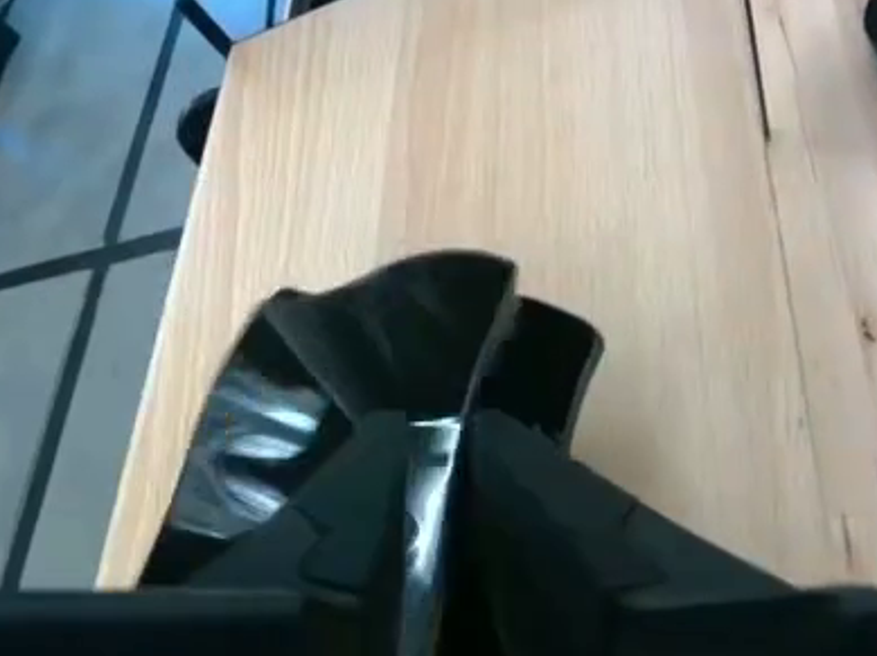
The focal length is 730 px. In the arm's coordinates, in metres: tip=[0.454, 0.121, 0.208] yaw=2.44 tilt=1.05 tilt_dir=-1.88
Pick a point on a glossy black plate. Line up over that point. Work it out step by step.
Glossy black plate: at (370, 348)
Spot straight below the gripper: (442, 447)
Error right in the image ≈ -0.015 m
Error up in the image ≈ 0.024 m
Image right, in the arm's axes = (cos(yaw), sin(yaw)) = (cos(2.44), sin(2.44)) = (-0.764, 0.645)
Image up, in the arm's axes = (-sin(yaw), cos(yaw)) = (-0.645, -0.764)
Move = error right · image right + error up · image up = -0.015 · (-0.764, 0.645) + 0.024 · (-0.645, -0.764) = (-0.004, -0.028) m
Goal = tip + move = (0.454, 0.121) + (-0.004, -0.028) = (0.450, 0.093) m
Distance to move = √((-0.004)² + (-0.028)²) = 0.028 m
Lined up before moving (within 0.02 m)? 0.028 ≥ 0.02, so no
